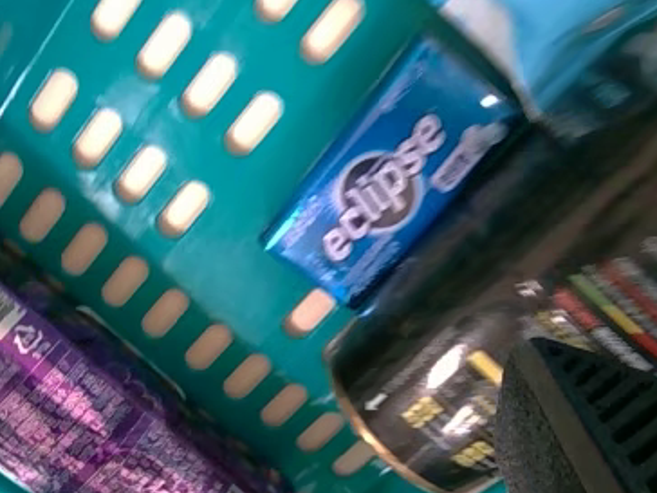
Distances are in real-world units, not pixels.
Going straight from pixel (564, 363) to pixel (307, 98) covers 14 centimetres.
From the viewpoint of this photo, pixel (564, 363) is 11 centimetres away.
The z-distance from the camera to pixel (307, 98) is 22 centimetres.
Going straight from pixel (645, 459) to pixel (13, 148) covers 21 centimetres.
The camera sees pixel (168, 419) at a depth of 22 centimetres.
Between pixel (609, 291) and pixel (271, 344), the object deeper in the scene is pixel (271, 344).
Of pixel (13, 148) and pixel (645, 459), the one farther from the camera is pixel (13, 148).
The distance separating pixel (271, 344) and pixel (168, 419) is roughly 5 centimetres.
